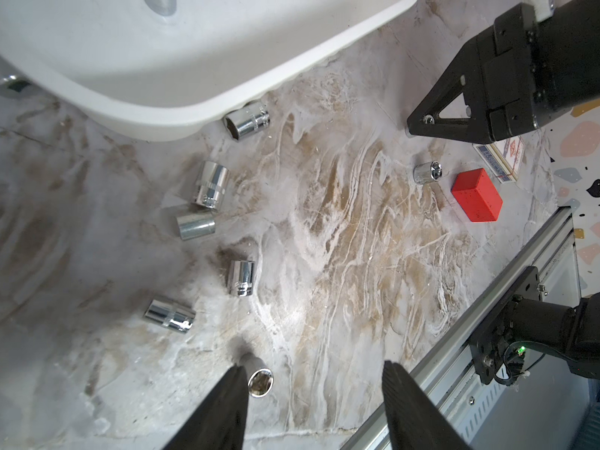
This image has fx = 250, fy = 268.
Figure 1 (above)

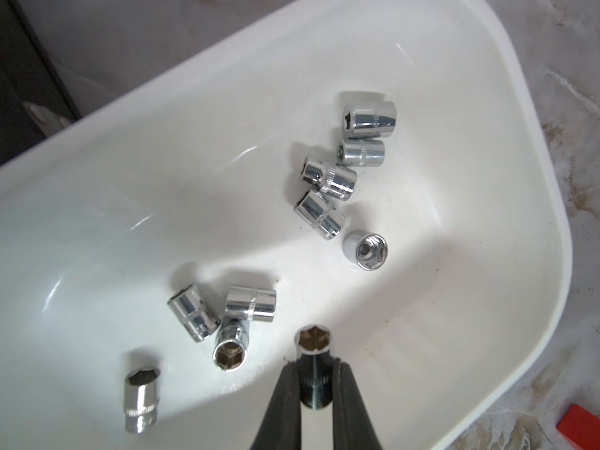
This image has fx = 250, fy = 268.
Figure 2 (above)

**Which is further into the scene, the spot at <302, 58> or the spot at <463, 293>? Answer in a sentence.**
Measured from the camera, the farther of the spot at <302, 58> and the spot at <463, 293> is the spot at <463, 293>.

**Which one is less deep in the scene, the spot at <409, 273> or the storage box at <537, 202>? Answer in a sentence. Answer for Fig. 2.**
Comparing the spot at <409, 273> with the storage box at <537, 202>, the nearer to the camera is the storage box at <537, 202>.

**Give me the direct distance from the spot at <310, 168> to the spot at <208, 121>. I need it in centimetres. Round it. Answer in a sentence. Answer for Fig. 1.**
The Euclidean distance from the spot at <310, 168> to the spot at <208, 121> measures 10cm.

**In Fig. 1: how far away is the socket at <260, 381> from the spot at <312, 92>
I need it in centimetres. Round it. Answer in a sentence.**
distance from the spot at <312, 92> to the socket at <260, 381> is roughly 20cm

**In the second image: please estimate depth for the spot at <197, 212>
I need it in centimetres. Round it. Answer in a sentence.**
Relative to the camera, the spot at <197, 212> sits at a depth of 13cm.

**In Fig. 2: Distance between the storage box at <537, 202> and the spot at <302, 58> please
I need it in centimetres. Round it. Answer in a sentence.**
The spot at <302, 58> lies at a distance from the storage box at <537, 202> of about 11cm.

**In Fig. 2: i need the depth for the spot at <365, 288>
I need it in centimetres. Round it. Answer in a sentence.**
In camera coordinates, the spot at <365, 288> has a depth of 15cm.

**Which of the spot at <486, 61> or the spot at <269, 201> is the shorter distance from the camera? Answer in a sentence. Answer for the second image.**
Of the spot at <486, 61> and the spot at <269, 201>, the one in front from the camera's view is the spot at <486, 61>.

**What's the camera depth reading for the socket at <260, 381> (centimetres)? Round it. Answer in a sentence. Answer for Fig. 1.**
The camera is separated from the socket at <260, 381> by 15cm.

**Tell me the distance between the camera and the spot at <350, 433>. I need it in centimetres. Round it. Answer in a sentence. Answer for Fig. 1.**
From where the picture was taken, the spot at <350, 433> is about 22cm away.

